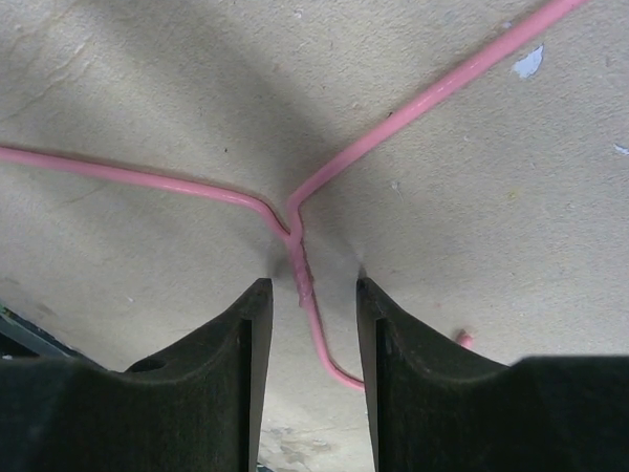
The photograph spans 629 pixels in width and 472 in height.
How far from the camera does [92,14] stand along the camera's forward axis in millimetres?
111

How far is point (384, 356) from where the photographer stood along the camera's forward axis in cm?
8.9

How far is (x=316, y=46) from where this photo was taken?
0.11 m

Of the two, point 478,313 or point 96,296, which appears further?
point 96,296

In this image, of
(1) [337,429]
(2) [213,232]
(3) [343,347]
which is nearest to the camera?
(2) [213,232]

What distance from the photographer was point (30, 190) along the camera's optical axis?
5.97 inches

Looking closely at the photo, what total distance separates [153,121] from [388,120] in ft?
0.23

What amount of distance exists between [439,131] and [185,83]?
73mm

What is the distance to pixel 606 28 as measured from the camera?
0.09 m

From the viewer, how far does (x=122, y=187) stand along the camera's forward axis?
143mm

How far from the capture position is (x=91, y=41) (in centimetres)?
11.5

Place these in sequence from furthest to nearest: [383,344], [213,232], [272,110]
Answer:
[213,232] → [272,110] → [383,344]

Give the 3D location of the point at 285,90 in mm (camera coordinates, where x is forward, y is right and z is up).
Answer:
(114, -8, 40)

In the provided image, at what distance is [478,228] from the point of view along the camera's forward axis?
5.11 inches

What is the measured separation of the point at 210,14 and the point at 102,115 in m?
0.05

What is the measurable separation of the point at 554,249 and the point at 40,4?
166 millimetres

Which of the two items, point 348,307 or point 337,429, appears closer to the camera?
point 348,307

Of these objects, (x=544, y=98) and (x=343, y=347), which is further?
(x=343, y=347)

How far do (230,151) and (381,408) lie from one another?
0.09 meters

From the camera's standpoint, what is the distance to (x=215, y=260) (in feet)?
0.52

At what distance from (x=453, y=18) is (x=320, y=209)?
6.5 cm

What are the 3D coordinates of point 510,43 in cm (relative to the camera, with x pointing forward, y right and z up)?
(9.8, 4.7, 4.6)

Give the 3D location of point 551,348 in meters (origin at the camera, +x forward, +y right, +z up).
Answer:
(0.155, 0.091, -0.043)
